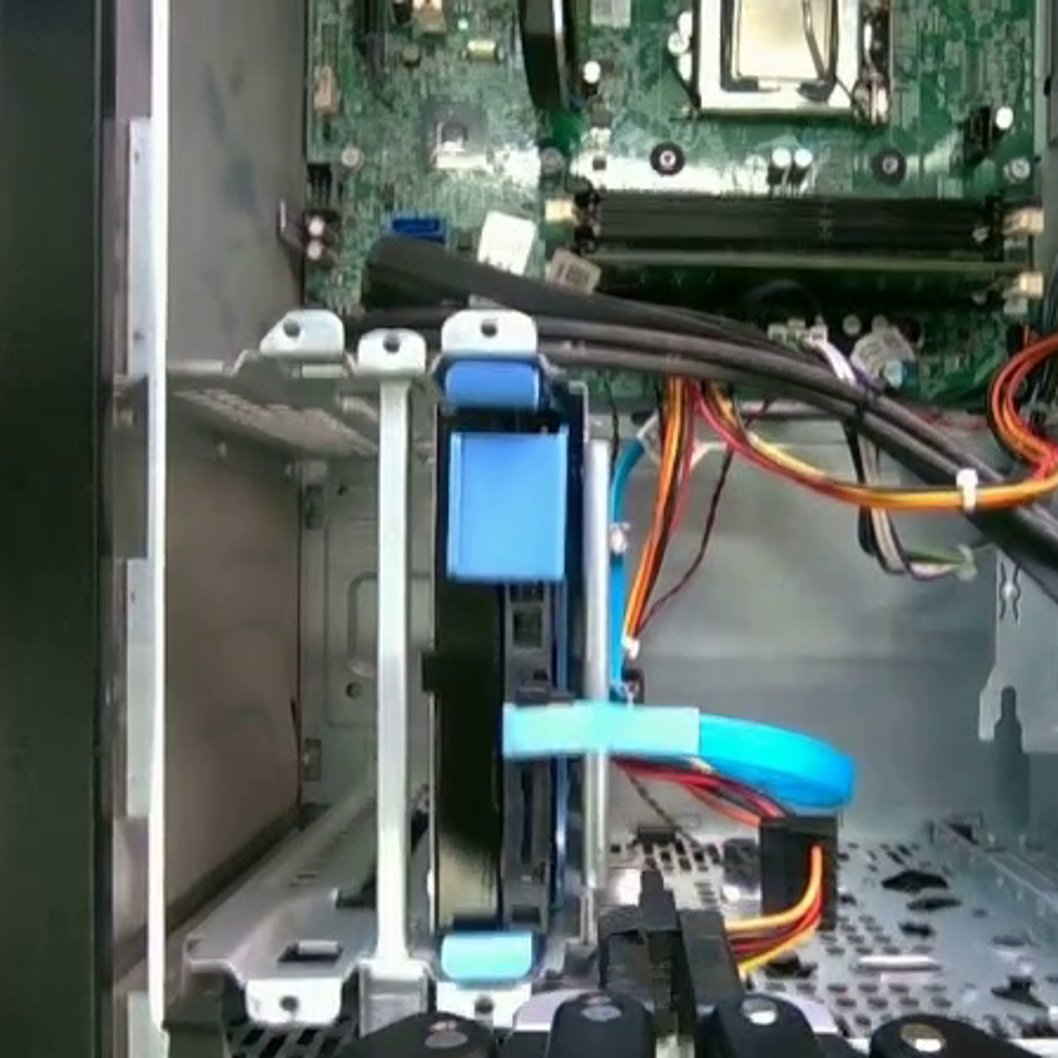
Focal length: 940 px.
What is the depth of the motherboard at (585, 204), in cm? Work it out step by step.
Physical size ≈ 23.8 cm
Endpoints: (308, 204), (1030, 204)
Apparent size = 1030 − 308 = 722 px
Depth = focal length × physical size ÷ apparent size = 940 × 23.8 ÷ 722 = 31.0 cm
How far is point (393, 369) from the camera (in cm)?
17.3
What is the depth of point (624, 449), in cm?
26.8
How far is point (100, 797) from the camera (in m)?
0.158
